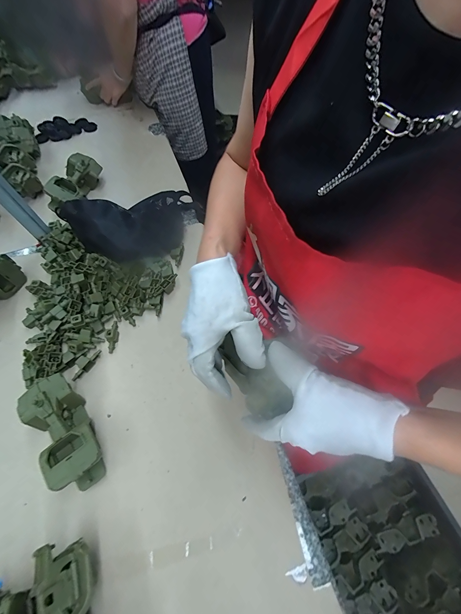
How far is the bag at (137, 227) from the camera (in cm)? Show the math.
Edges: (61, 218), (201, 209)
True span ≈ 34.0 cm
Span in the image = sqrt((201 - 61)^2 + (218 - 209)^2) = 140 px
Focal length ≈ 260 px
Depth = focal length * true span / span in the image = 260 * 34.0 / 140 = 63.1 cm
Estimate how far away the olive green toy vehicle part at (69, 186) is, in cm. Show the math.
Edges: (94, 159), (50, 209)
True span ≈ 18.0 cm
Span in the image = sqrt((94 - 50)^2 + (209 - 159)^2) = 67 px
Depth = focal length * true span / span in the image = 260 * 18.0 / 67 = 69.9 cm
